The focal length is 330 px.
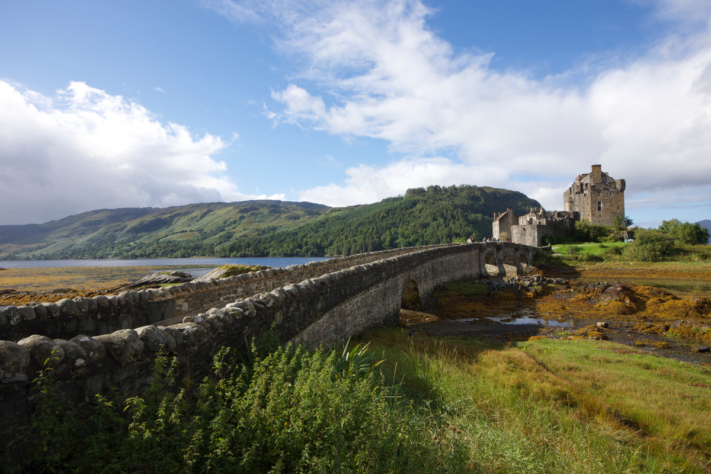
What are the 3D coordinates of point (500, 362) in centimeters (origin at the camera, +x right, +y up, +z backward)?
(384, -332, -880)

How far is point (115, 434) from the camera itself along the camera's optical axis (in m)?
2.51

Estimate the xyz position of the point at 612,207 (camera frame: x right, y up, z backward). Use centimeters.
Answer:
(4510, 524, -5844)

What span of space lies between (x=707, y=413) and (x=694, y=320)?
13.1m

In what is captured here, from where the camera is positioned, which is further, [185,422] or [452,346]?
[452,346]

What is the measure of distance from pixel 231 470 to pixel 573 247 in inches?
2188

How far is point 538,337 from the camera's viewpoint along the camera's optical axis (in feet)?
47.8

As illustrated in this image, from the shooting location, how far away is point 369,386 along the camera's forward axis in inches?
158

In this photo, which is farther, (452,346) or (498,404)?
(452,346)

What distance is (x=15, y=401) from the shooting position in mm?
2213

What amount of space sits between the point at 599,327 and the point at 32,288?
4325 cm

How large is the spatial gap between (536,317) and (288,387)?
19985 millimetres

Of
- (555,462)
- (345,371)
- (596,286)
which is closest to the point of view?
(555,462)

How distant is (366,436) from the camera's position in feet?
10.4

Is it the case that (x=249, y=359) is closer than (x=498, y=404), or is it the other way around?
(x=249, y=359)

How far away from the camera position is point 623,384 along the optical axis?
8164mm

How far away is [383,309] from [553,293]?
19558mm

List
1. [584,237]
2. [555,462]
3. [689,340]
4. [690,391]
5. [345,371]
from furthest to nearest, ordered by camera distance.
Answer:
[584,237] > [689,340] > [690,391] > [345,371] > [555,462]

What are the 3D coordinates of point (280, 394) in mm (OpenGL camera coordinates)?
(-748, -1576, -3330)

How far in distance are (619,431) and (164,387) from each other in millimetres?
6409

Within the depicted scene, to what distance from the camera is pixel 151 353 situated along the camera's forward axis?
3234mm

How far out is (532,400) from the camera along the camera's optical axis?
6.12m

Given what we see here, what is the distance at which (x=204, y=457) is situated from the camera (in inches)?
109
